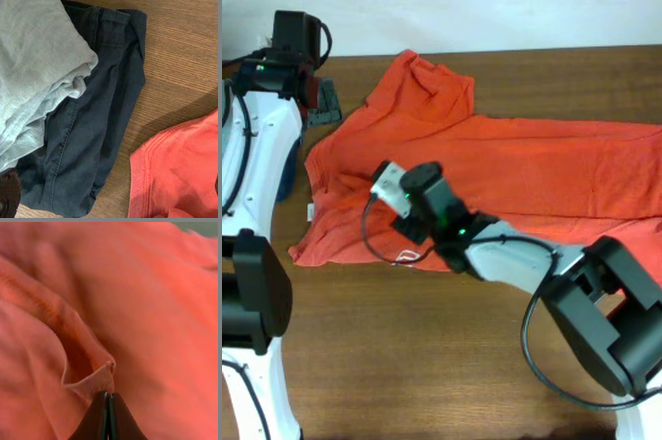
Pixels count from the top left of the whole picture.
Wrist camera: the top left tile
In gripper-forward terms, how far away is the dark navy garment near (88, 118) from the tips?
Answer:
About 11.6 centimeters
Is the closest approach of the TCP's axis to the dark navy garment near (88, 118) within 1.9 centimeters? Return a boolean.
Answer:
False
